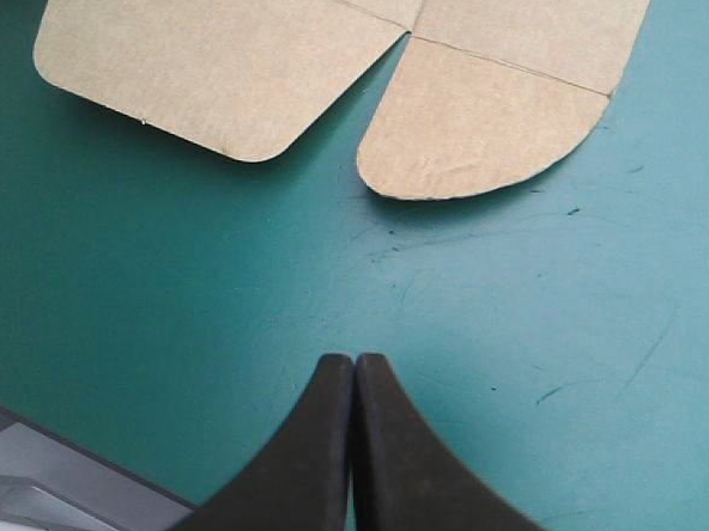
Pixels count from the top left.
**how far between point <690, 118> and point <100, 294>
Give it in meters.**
The distance is about 0.281 meters.

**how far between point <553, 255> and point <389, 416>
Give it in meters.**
The distance is about 0.186 meters.

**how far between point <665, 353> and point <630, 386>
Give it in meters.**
The distance is about 0.020 meters.

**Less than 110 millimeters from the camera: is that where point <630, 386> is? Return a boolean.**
false

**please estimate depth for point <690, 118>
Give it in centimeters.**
I'd say 26.0 centimeters.

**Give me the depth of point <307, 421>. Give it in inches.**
Maybe 3.6 inches.

